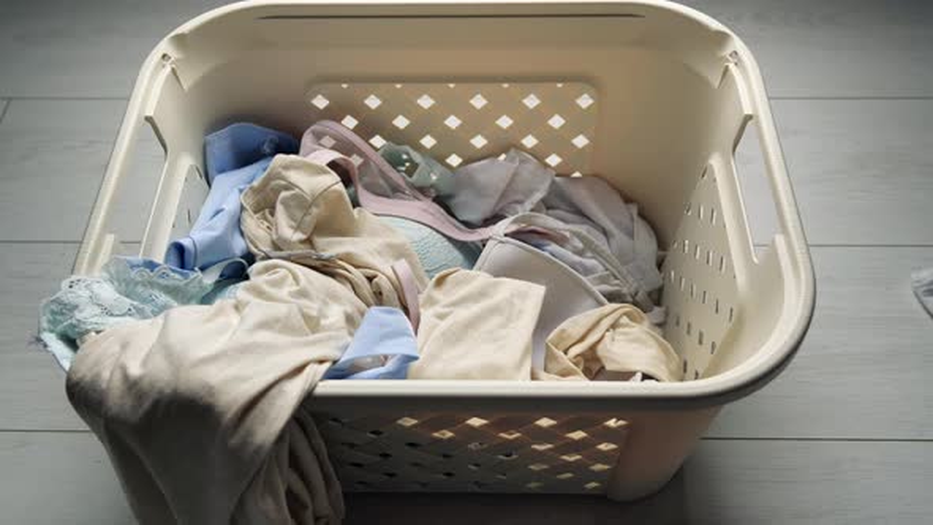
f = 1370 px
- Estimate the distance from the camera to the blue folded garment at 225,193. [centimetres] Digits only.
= 112.5
